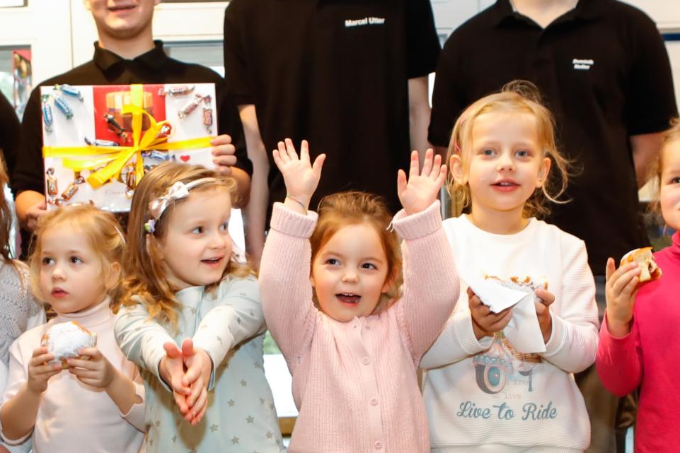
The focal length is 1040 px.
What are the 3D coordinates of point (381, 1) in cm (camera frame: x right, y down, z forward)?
(11, -60, 288)

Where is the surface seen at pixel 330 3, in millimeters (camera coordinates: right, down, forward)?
(-32, -594, 2862)

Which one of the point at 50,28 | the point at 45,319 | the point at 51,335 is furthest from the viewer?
the point at 50,28

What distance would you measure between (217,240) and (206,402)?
0.37 meters

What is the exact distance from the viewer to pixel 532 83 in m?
2.83

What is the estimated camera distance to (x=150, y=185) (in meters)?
2.11

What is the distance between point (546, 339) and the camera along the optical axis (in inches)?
81.3

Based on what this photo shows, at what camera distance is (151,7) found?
276 centimetres

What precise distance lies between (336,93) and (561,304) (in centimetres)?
93

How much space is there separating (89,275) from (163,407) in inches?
14.1

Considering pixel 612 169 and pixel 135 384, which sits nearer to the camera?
pixel 135 384

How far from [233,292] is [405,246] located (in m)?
0.35

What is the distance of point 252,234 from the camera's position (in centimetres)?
291

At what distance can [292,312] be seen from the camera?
2024mm

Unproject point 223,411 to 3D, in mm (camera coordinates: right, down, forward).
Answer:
(-231, 366, 2028)

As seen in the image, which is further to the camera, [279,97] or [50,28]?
[50,28]

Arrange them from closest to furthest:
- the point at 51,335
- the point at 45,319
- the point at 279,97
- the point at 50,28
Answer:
the point at 51,335, the point at 45,319, the point at 279,97, the point at 50,28

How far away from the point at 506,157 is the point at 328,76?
767mm

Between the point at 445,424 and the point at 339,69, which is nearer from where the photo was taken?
the point at 445,424

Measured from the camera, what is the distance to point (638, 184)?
9.66 feet

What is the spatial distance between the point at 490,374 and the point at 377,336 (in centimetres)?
26

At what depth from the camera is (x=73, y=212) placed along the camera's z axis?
2236 mm

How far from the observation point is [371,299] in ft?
6.79
